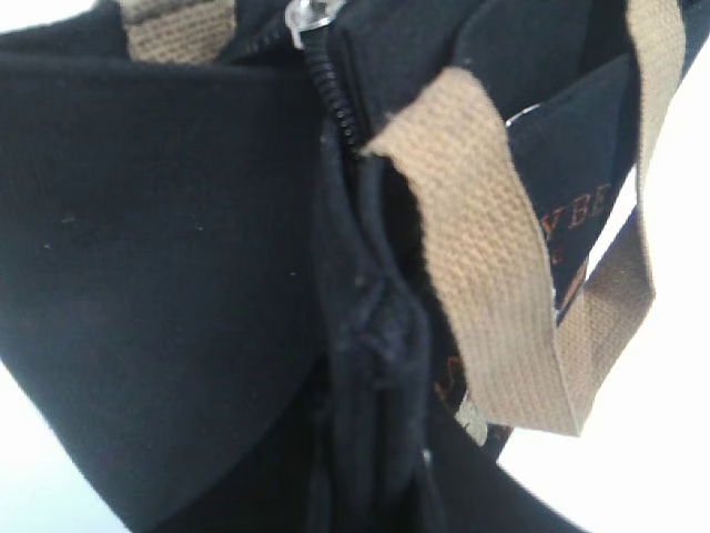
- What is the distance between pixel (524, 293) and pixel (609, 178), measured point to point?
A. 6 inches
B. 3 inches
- B
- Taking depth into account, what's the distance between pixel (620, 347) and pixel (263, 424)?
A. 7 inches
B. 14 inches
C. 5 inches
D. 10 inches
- C
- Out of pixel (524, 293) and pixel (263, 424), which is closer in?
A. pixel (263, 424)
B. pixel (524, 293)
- B
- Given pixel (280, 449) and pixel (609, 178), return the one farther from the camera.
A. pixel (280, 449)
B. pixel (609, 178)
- B
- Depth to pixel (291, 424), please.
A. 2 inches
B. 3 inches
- B
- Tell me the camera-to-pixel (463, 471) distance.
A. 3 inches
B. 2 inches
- A
